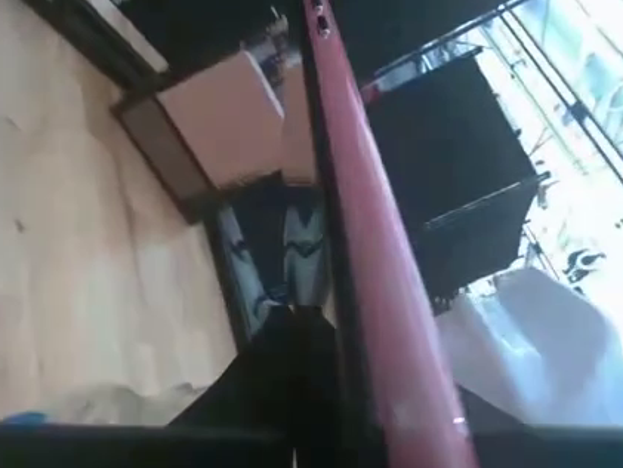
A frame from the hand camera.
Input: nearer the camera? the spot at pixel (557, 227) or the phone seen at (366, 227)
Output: phone seen at (366, 227)
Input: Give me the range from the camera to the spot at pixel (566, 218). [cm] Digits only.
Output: 307
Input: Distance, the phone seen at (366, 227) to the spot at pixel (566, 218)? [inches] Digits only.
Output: 133
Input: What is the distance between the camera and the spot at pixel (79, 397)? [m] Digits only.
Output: 0.31
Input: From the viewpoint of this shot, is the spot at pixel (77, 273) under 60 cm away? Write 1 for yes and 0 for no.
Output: 1
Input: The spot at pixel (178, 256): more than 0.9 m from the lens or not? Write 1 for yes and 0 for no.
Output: 0
